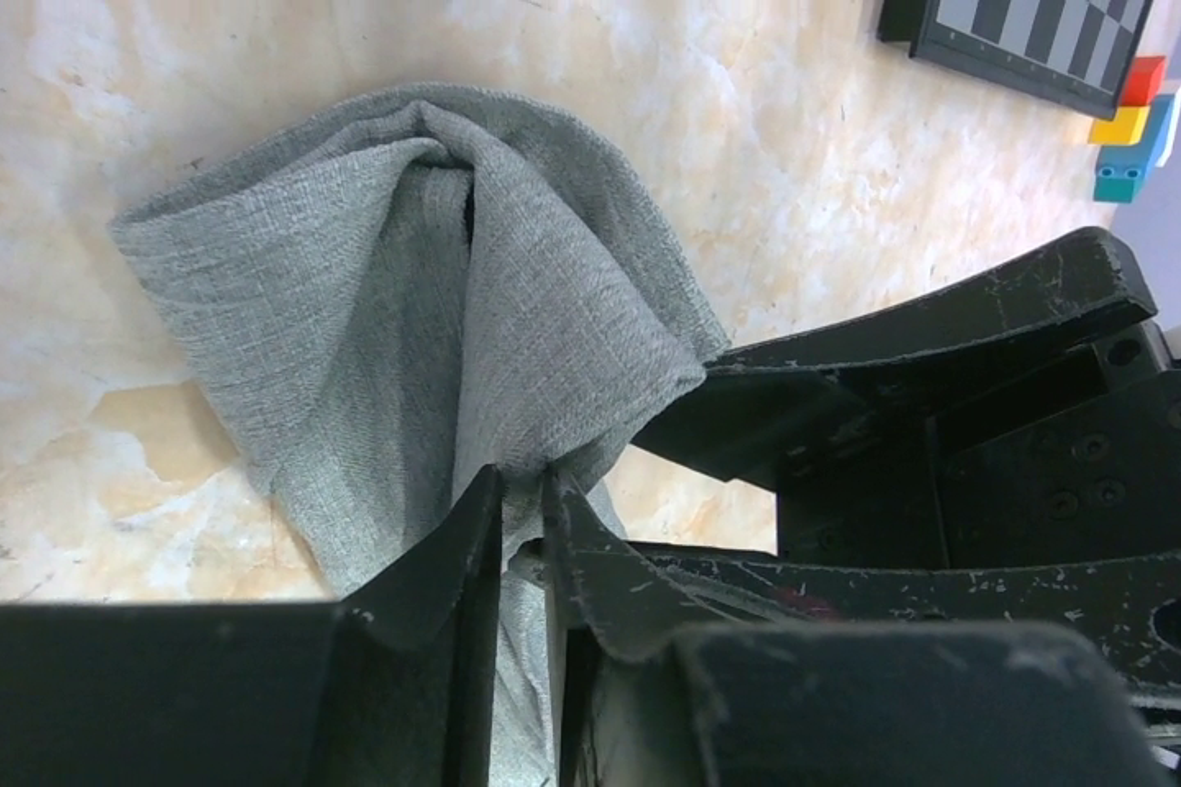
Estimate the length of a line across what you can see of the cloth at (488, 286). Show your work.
Actual size ≈ 10.5 cm
Edges: (231, 432), (648, 196)
Size in pixels = √((648 − 231)² + (432 − 196)²) = 479 px
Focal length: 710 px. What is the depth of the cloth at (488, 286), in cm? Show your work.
Depth = focal length × actual size / size in pixels = 710 × 10.5 / 479 = 15.6 cm
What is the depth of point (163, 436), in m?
0.158
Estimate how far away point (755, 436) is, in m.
0.177
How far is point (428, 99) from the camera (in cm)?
16.4
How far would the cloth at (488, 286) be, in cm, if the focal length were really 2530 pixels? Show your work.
Depth = focal length × actual size / size in pixels = 2530 × 10.5 / 479 = 55.5 cm
